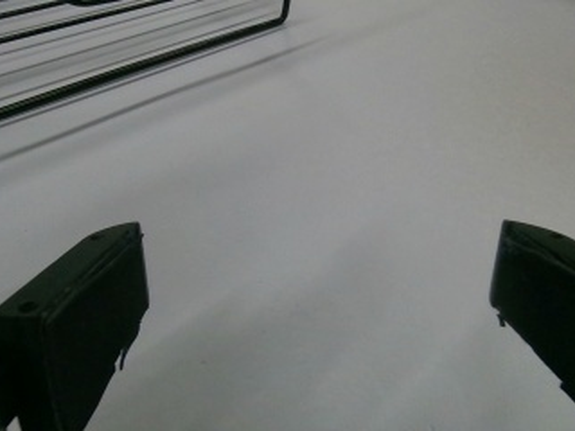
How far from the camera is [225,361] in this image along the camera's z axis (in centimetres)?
12.3

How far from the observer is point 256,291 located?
0.455 feet

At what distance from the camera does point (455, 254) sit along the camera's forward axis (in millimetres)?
157

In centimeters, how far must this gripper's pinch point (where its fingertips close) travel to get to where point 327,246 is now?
4.0

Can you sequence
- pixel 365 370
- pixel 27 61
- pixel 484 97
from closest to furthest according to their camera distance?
pixel 365 370
pixel 27 61
pixel 484 97

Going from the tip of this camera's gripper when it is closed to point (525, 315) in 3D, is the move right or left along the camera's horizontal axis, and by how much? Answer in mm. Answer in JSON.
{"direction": "right", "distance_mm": 40}

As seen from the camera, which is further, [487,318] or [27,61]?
[27,61]

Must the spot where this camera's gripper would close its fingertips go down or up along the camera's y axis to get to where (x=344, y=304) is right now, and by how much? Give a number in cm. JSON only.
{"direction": "down", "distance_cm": 2.4}

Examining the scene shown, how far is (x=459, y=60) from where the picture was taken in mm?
242

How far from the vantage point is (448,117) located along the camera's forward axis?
0.682 feet

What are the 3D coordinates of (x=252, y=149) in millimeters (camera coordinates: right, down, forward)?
(-16, -30, 180)

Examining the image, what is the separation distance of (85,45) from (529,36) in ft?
0.938

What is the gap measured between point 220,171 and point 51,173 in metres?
0.070

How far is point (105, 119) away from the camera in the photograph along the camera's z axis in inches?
7.16

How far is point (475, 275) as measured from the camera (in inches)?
5.96

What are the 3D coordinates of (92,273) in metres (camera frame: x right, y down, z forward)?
(-0.036, 0.011, 0.072)

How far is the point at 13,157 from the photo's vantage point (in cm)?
16.4

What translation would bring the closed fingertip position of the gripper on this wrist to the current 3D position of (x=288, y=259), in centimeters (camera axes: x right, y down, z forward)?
(-0.7, 0.9, 3.4)

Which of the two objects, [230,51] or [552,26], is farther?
[552,26]

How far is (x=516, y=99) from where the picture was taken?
224mm

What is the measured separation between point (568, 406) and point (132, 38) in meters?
0.261

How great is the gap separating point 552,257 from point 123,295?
8.4 cm

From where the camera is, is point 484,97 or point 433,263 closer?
point 433,263

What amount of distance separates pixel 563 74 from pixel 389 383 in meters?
0.233

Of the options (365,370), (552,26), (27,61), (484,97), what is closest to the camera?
(365,370)

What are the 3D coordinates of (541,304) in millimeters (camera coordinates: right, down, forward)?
(48, 17, 73)

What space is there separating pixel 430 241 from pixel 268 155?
0.260 feet
